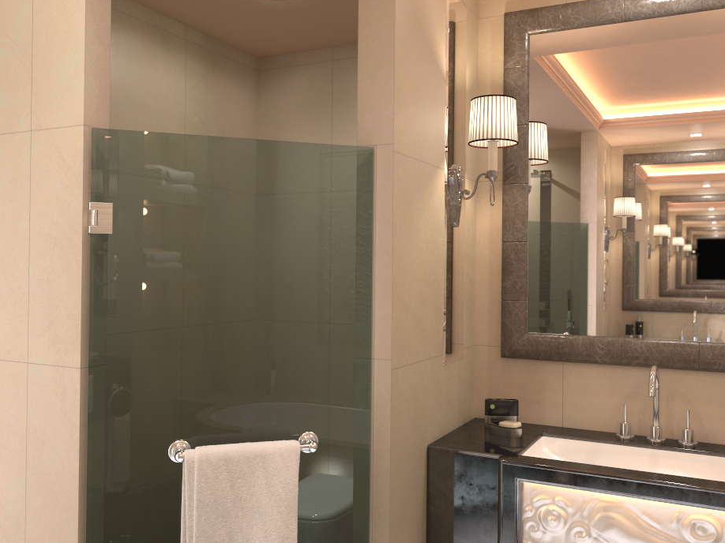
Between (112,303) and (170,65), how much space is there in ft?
7.97

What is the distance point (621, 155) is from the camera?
96.9 inches

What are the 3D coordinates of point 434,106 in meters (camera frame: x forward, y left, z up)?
(2.33, -0.24, 0.55)

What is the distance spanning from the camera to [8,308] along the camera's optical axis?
1971 mm

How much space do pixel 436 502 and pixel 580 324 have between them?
82cm

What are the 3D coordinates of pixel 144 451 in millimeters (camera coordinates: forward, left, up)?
(4749, 1464, -1205)

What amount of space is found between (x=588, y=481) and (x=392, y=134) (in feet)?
3.79

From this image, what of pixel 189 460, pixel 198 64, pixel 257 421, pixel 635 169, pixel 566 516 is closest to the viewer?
pixel 189 460

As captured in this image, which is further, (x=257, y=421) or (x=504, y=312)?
(x=257, y=421)

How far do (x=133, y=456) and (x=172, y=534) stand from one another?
571 millimetres

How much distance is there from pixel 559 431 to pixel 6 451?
1.78 m

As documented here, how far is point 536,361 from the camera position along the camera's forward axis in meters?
2.62

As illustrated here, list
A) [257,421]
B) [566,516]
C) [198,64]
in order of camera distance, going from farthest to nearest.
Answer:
[257,421] > [198,64] > [566,516]

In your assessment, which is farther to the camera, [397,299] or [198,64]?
[198,64]

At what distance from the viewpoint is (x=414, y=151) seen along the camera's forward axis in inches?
85.9

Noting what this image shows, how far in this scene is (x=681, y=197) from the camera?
7.79 ft

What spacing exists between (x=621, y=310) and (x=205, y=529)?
1.56 m

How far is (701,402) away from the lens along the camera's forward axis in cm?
236

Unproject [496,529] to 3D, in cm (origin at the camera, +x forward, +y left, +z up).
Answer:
(218, -42, -80)

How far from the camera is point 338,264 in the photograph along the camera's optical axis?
5059 millimetres

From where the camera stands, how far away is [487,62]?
271cm

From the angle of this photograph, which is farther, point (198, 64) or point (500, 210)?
point (198, 64)

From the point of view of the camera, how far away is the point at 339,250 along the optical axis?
16.7ft
